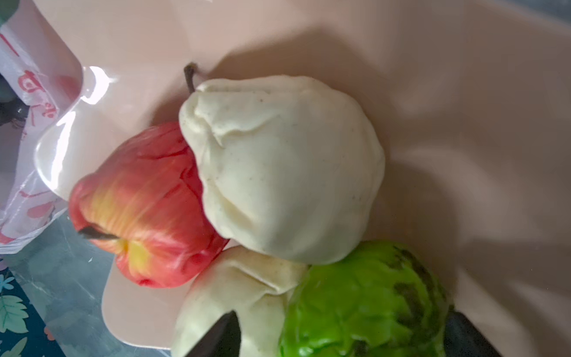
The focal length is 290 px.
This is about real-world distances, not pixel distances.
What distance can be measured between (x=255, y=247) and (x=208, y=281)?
4.7cm

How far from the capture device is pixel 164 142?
0.440ft

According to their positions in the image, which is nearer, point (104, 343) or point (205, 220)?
point (205, 220)

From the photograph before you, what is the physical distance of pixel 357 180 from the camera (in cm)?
9.1

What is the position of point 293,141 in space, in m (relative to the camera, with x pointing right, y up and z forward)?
(0.003, 0.011, 0.089)

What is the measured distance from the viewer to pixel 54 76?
192 millimetres

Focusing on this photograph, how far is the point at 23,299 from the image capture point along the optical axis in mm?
709

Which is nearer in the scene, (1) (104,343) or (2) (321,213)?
(2) (321,213)

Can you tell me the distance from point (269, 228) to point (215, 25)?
0.079 metres

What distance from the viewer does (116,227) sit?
124 mm

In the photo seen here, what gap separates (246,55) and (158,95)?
0.057 m

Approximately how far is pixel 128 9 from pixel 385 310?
5.47 inches

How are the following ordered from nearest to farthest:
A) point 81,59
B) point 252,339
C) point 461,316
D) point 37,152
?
point 461,316
point 252,339
point 81,59
point 37,152

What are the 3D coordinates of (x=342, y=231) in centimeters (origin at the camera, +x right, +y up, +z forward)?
(1.9, -1.6, 9.4)

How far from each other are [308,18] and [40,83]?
0.169m

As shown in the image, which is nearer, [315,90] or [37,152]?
[315,90]

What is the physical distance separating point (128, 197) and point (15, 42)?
0.124 metres

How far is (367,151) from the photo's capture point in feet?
0.297

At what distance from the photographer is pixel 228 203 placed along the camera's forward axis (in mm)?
99

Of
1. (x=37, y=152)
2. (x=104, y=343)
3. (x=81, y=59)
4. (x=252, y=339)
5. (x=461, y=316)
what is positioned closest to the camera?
(x=461, y=316)

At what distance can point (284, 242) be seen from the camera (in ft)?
0.309

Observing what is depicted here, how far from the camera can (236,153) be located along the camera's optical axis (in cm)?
9.4

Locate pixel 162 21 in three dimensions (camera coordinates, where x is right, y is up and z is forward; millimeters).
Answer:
(-49, 60, 126)
